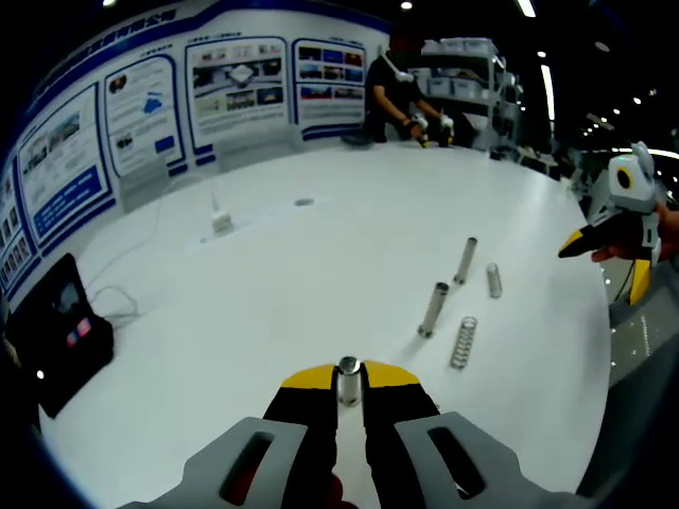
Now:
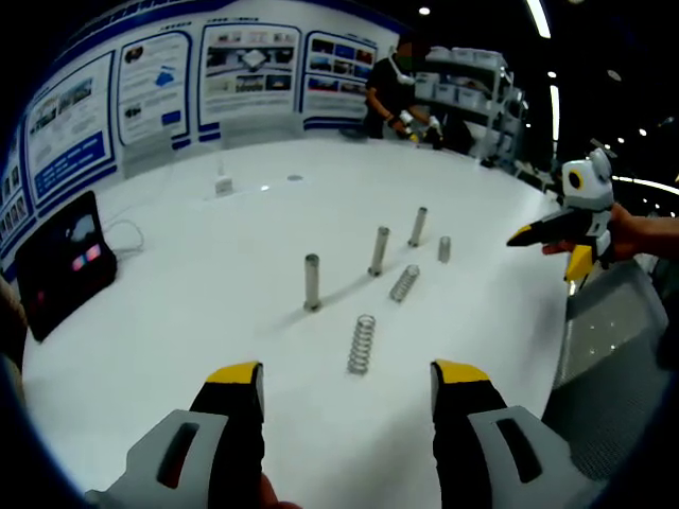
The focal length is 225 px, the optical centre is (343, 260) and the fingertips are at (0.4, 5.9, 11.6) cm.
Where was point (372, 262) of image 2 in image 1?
[424, 320]
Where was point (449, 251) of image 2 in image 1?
[499, 282]
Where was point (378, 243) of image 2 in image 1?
[433, 300]
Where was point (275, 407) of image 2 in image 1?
out of view
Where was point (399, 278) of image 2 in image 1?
[456, 338]
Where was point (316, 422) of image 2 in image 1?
out of view
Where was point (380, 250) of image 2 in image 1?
[436, 308]
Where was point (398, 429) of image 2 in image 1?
out of view
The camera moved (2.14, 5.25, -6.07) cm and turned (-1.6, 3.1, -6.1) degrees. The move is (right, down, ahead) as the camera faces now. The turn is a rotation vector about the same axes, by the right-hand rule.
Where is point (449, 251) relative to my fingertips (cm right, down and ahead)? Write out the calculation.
Same point in image 1: (499, 282)
Lens distortion: too large to triangulate
Depth ≈ 29.2 cm
Right of the camera ≈ 14.9 cm
Down from the camera ≈ -1.2 cm
Offset = (right, down, depth) − fingertips = (14.9, -1.2, 29.2) − (0.4, 5.9, 11.6) = (14.5, -7.1, 17.6) cm
If I closed now, would that point be between the fingertips? no
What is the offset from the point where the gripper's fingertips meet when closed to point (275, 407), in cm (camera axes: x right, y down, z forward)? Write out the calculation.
Same point in image 1: out of view, so can't triangulate
Depth ≈ 13.0 cm
Right of the camera ≈ -4.8 cm
Down from the camera ≈ 10.5 cm
Offset = (right, down, depth) − fingertips = (-4.8, 10.5, 13.0) − (0.4, 5.9, 11.6) = (-5.2, 4.6, 1.4) cm
If I closed now, would that point be between the fingertips? no
